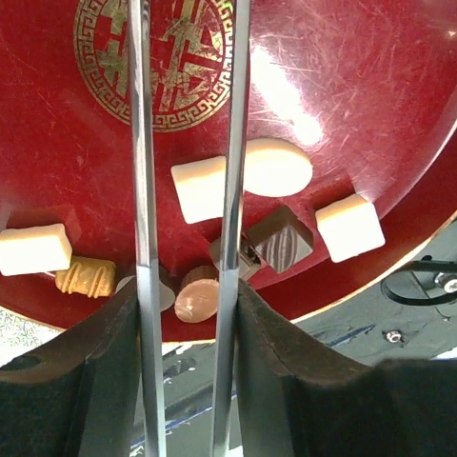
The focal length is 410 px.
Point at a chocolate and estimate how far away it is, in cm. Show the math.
Position in the image: (281, 237)
Edges: (266, 217), (297, 261)
Span in the image = √((297 − 266)² + (261 − 217)²) = 54 px
Physical span ≈ 2.8 cm
Depth = focal length × physical span ÷ span in the image = 410 × 2.8 ÷ 54 = 21.3 cm
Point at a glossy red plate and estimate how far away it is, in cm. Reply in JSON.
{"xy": [399, 83], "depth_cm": 17.8}
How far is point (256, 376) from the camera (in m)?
0.083
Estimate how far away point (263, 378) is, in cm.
7.5
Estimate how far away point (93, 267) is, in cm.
21.9
